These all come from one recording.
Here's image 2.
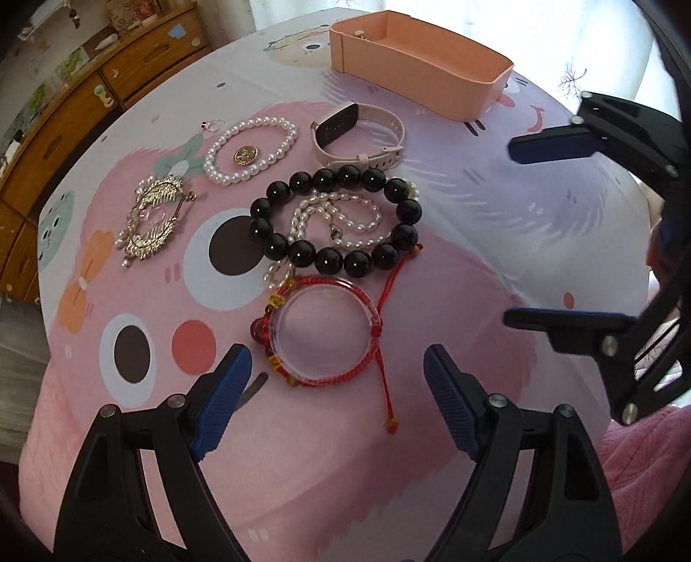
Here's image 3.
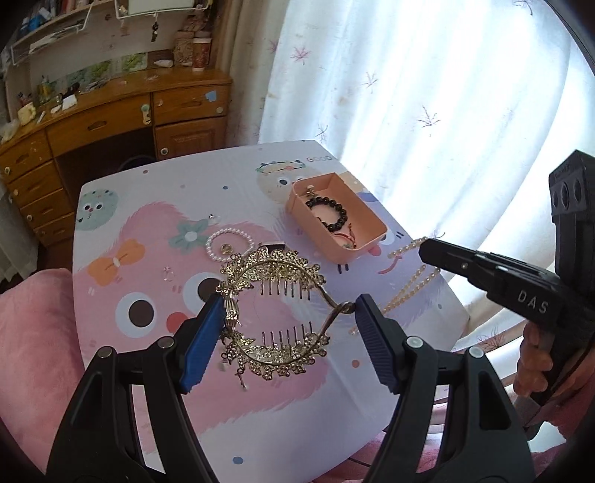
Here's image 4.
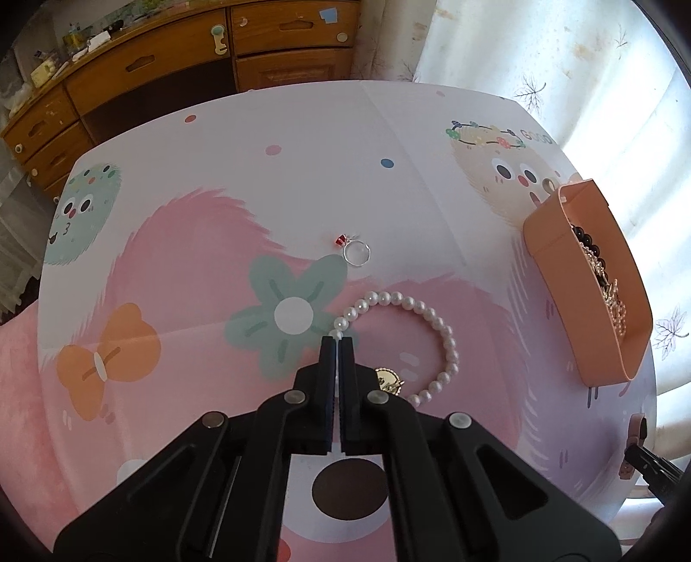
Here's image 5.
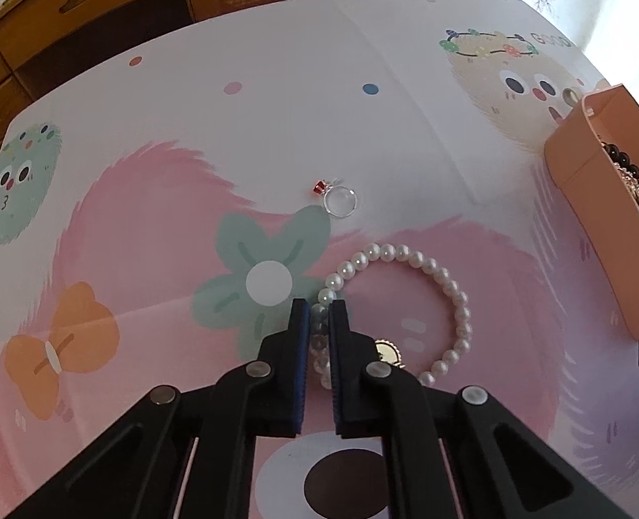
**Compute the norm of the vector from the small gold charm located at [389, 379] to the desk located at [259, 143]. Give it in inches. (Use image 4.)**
7.8 inches

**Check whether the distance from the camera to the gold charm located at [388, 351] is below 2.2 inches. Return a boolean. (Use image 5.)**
false

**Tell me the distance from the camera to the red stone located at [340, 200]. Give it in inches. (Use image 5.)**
6.1 inches

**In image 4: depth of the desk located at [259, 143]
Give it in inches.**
7.7 inches

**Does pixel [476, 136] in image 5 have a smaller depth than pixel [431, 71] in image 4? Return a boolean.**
true

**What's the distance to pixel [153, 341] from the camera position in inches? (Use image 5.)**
5.3 inches

